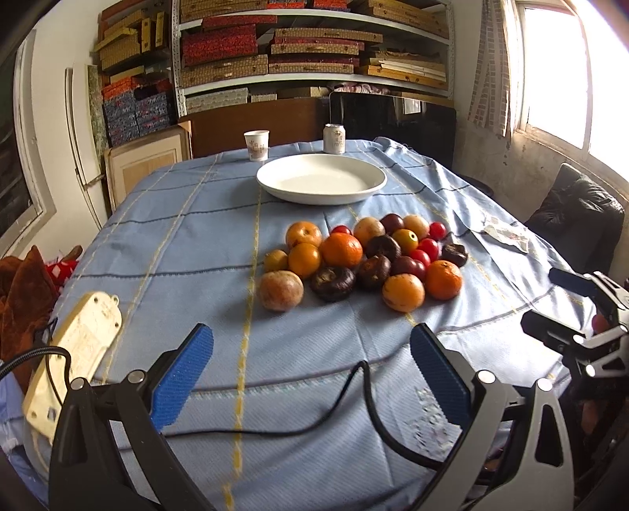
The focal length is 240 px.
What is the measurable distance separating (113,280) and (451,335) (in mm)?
431

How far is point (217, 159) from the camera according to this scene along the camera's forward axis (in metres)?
0.70

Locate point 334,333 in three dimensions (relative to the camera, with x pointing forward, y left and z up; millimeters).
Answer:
(209, -21, -66)

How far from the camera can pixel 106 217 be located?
1.22 meters

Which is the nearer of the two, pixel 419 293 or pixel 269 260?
pixel 419 293

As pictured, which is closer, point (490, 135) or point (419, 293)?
point (419, 293)

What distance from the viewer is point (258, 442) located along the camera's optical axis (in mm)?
125

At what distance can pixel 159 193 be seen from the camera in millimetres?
498

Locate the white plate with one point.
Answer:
(275, 188)

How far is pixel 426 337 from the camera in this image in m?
0.09

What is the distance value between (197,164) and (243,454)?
0.77 meters

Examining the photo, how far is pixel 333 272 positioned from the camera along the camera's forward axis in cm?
25.6

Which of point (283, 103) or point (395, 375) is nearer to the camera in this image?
point (395, 375)

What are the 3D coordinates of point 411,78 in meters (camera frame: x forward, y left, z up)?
(1.194, -0.681, 1.228)

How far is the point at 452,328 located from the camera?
19.6 centimetres

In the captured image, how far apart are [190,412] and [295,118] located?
1526 millimetres

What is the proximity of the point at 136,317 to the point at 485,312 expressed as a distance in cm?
39.9

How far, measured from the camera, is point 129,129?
111.6 centimetres
